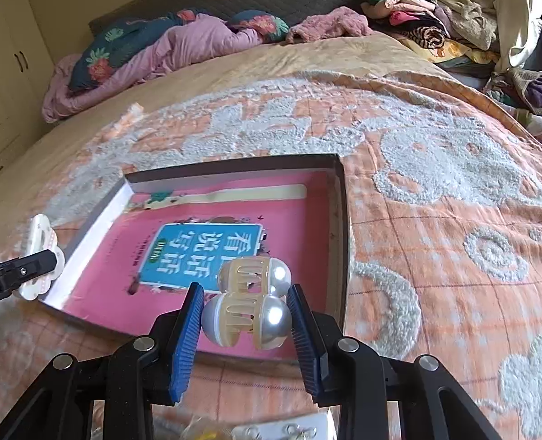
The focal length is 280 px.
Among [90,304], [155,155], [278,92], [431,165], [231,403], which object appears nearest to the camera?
[231,403]

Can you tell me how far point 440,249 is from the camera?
8.51 inches

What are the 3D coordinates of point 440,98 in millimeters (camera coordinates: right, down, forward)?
(348, -243, 444)

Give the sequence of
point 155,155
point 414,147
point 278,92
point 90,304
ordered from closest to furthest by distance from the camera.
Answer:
1. point 90,304
2. point 414,147
3. point 155,155
4. point 278,92

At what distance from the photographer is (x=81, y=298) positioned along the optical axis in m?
0.250

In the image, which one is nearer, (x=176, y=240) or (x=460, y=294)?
(x=460, y=294)

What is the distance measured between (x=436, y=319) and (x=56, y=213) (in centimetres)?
58.0

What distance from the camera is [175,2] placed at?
1424 millimetres

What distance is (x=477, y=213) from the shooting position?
0.237 metres

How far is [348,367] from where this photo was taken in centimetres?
6.8

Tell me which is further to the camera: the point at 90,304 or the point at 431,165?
the point at 431,165

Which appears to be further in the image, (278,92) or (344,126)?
(278,92)

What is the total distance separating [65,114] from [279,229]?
1.604m

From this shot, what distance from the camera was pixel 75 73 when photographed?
1045 millimetres

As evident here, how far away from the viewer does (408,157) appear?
0.327 metres

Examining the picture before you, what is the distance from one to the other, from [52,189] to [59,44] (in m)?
2.522

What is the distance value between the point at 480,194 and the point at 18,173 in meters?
1.369

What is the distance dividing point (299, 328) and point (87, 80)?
1584 mm

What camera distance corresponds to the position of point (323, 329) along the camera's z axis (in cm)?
8.5

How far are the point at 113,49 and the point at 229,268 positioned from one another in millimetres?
1531

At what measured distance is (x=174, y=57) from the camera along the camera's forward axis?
1.175 meters

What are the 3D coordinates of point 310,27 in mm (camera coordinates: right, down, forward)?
(213, -923, 1093)

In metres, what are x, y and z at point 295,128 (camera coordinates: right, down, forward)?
(0.042, -0.151, 0.439)
